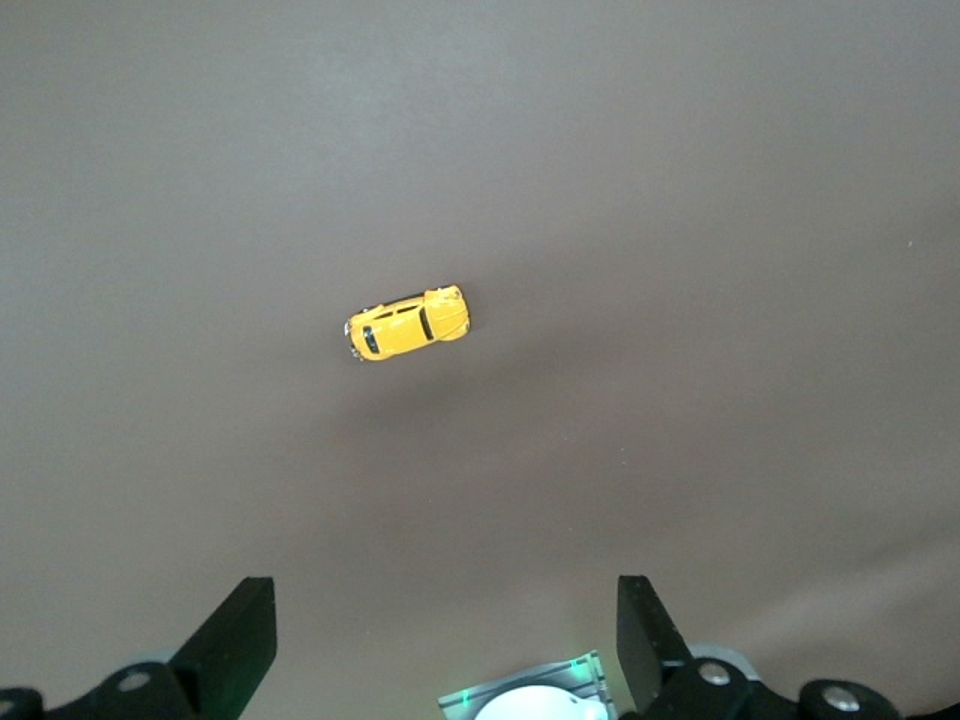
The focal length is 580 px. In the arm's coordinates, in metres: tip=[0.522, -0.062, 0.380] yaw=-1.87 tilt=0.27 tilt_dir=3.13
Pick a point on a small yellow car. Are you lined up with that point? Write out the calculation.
Small yellow car: pixel (417, 321)
Spot straight below the gripper: (439, 297)
Offset right in the picture ≈ -0.019 m
Offset up in the picture ≈ -0.019 m
Picture right, in the arm's axes = (cos(yaw), sin(yaw)) = (cos(-1.87), sin(-1.87)) = (-0.295, -0.956)
Picture up, in the arm's axes = (-sin(yaw), cos(yaw)) = (0.956, -0.295)
Move = offset right * picture right + offset up * picture up = -0.019 * (-0.295, -0.956) + (-0.019) * (0.956, -0.295) = (-0.013, 0.024) m
Goal = tip + move = (0.522, -0.062) + (-0.013, 0.024) = (0.509, -0.038) m
Length of the move = sqrt((-0.013)^2 + 0.024^2) = 0.027 m
Lined up (within 0.02 m)? 0.027 >= 0.02, so no
